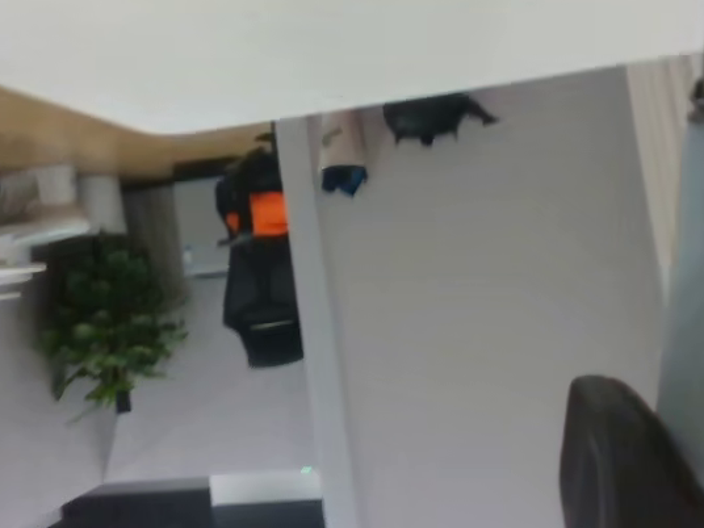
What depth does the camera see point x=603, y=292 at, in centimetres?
Close to 137 cm.
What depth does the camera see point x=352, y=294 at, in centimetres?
Close to 149 cm.
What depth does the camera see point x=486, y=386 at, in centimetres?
Close to 143 cm.
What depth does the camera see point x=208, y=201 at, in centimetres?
Close to 546 cm.
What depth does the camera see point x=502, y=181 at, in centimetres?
Close to 140 cm.
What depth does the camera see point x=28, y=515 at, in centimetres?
Close to 495 cm.
